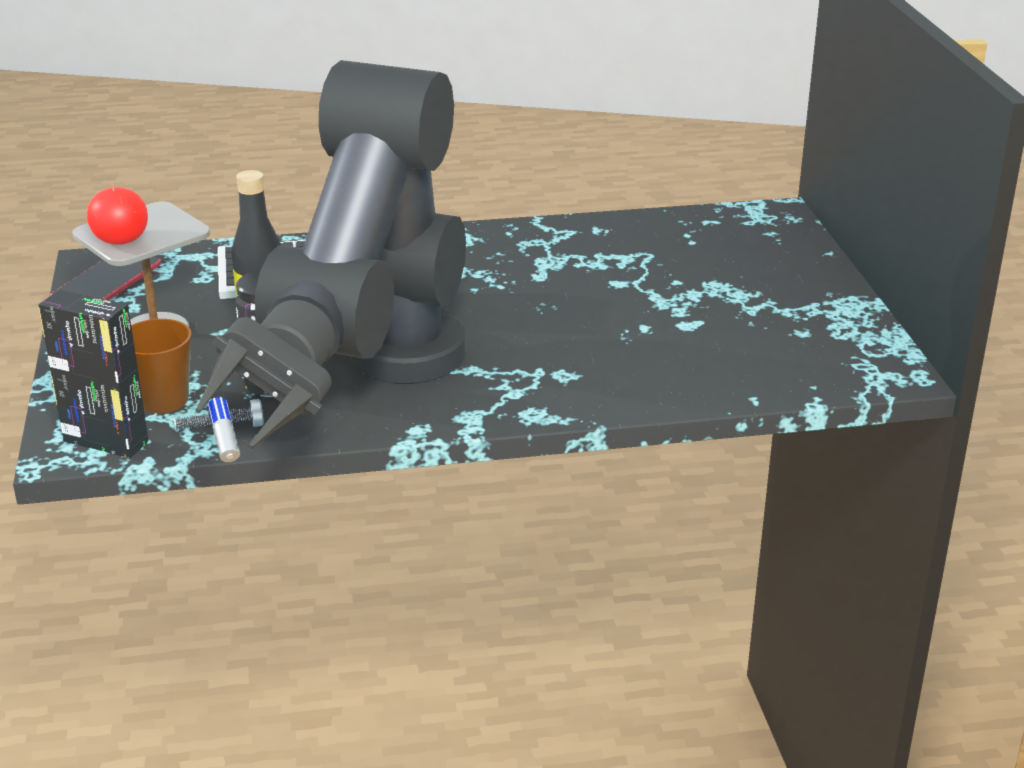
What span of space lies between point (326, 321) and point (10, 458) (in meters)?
2.015

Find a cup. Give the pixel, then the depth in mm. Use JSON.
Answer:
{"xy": [163, 363], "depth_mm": 1706}

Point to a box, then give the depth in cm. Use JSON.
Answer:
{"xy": [94, 372], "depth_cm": 162.5}

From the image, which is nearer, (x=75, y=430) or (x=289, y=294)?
(x=289, y=294)

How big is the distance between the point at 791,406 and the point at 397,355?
462mm

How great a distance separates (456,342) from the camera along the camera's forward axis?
181.8 centimetres

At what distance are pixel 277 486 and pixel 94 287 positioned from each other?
1.313 meters

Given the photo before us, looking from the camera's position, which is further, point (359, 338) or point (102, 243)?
point (102, 243)

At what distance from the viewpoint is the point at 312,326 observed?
1.541m

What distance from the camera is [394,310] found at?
5.847ft

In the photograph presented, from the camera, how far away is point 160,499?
3.219 m

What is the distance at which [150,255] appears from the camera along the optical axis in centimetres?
178.5

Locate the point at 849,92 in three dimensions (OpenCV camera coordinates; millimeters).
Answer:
(448, -387, 2028)

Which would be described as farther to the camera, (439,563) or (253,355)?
(439,563)

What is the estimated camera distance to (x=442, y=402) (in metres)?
1.769

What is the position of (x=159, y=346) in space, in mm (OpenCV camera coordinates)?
(-409, -44, 1774)

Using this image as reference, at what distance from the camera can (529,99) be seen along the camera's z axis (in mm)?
5113

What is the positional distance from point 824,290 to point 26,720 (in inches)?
62.41

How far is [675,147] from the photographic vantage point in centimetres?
483.0
